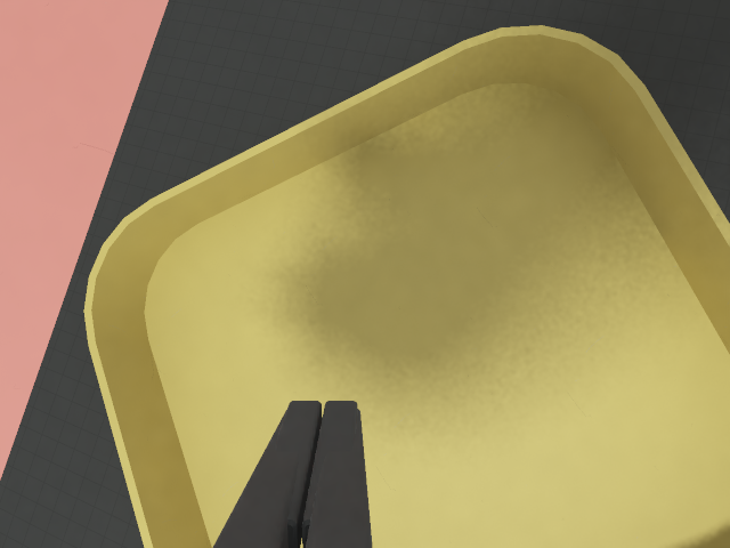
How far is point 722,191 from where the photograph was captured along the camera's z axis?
0.184 metres

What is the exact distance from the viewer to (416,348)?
0.648 feet

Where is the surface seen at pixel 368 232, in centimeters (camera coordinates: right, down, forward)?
(0.2, -2.1, 20.9)

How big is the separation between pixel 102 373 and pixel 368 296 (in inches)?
4.95

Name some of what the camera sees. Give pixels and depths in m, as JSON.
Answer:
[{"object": "tray", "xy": [439, 307], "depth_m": 0.198}]

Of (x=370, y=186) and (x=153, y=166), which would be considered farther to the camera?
(x=153, y=166)

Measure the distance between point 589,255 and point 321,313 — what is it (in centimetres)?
12.7

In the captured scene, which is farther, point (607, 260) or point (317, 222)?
point (317, 222)

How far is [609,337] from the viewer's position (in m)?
0.183

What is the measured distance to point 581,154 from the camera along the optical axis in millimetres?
194

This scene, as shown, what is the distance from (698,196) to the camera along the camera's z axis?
15.2 cm

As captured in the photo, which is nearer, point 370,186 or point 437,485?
point 437,485

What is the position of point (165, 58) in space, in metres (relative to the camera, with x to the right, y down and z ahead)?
(-0.118, -0.127, 0.248)

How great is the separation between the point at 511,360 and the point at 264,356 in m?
0.119

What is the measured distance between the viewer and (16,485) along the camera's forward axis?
0.232 m

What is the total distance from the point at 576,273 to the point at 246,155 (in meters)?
0.157

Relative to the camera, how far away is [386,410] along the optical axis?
0.197 m

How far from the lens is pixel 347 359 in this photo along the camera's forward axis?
0.203 metres
